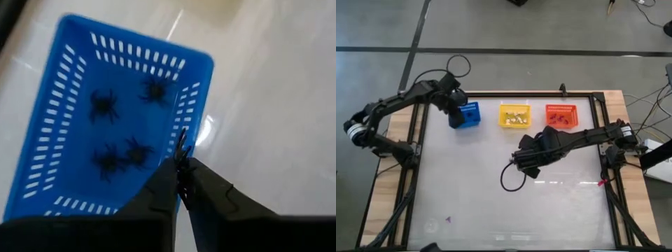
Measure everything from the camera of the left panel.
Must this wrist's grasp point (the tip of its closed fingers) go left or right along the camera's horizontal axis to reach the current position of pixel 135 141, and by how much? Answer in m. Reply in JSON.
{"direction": "left", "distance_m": 0.037}

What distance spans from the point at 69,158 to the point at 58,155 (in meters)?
0.01

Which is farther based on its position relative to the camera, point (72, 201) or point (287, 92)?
point (287, 92)

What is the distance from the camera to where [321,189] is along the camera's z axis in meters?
0.24

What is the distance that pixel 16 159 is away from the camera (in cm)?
20.1

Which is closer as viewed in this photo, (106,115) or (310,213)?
(106,115)

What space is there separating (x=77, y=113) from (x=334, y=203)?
0.27 metres

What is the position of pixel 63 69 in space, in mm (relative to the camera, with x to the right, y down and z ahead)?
(-79, -42, 168)

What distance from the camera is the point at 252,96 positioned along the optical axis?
0.23 m

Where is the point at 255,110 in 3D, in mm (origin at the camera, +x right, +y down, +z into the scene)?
(88, -16, 230)

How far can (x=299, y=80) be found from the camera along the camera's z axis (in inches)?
9.32

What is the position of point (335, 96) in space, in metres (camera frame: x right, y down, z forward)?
(0.175, -0.031, 0.241)

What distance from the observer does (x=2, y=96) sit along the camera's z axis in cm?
20.1

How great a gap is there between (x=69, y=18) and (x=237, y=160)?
189mm

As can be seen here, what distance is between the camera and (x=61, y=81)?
170 millimetres

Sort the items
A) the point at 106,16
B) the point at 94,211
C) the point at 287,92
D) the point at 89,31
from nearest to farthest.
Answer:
the point at 89,31, the point at 94,211, the point at 106,16, the point at 287,92

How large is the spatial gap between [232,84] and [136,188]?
0.14 meters

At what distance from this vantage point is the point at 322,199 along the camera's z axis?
23.7 centimetres

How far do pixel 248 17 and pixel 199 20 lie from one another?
51 millimetres

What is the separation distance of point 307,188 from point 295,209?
0.03 meters

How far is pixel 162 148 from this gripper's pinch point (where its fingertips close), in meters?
0.10

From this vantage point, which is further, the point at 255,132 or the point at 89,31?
the point at 255,132

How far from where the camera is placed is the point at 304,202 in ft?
0.77

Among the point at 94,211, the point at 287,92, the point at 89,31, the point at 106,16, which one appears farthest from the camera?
the point at 287,92

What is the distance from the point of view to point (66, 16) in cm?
15.3

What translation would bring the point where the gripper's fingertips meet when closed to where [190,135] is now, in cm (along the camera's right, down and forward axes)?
(1.0, -1.3, 5.7)

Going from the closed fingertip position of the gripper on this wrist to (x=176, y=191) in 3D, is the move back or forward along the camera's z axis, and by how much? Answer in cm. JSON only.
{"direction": "back", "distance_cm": 3.8}
